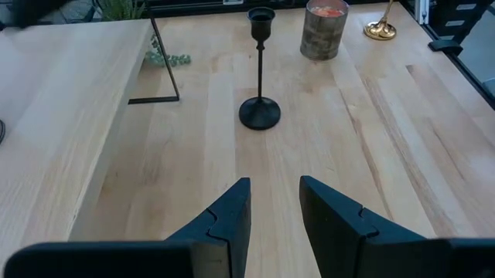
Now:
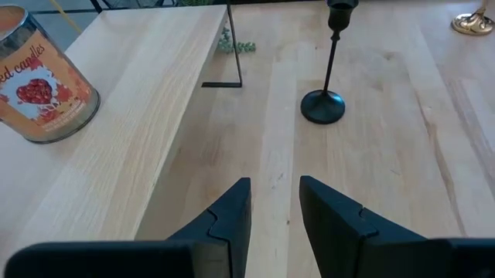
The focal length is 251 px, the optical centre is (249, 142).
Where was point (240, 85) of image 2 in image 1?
[177, 98]
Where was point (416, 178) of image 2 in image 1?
[348, 171]
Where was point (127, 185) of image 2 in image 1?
[42, 223]
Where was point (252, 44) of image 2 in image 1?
[187, 56]
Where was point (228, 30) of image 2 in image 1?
[158, 44]
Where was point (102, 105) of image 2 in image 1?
[8, 135]
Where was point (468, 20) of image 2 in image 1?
[376, 27]
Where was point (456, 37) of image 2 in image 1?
[368, 42]
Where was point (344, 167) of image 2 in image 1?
[285, 169]
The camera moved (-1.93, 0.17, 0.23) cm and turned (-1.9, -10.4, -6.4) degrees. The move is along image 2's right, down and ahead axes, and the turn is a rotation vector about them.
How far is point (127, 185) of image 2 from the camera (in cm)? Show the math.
Same point in image 1: (42, 223)
Lens distortion: small
With the camera's turn undone = (42, 223) rotated by (1.9, 10.4, 6.4) degrees = (104, 187)
Parallax in x = 104 - 127 = -23 px
Pixels from centre = 104 - 249 = -145 px
Depth = (focal length * move right - pixels from centre * move ahead) / parallax = (251 * (-1.93) - (-145) * 0.23) / (-23) = (-484.43 - (-33.35)) / (-23) = -451.08 / (-23) = 19.6 cm
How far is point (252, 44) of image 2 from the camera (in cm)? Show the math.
Same point in image 1: (187, 56)
Lens distortion: small
With the camera's turn undone = (187, 56) rotated by (1.9, 10.4, 6.4) degrees = (243, 45)
Parallax in x = 243 - 252 = -9 px, too small to triangulate
Depth by eye ≈ 51.6 cm
